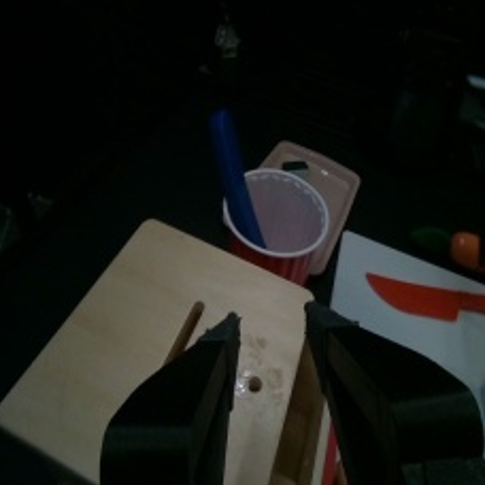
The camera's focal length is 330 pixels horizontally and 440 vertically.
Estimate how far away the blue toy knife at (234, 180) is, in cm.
28.5
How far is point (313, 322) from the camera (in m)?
0.132
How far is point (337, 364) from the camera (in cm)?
10.8
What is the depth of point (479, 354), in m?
0.367
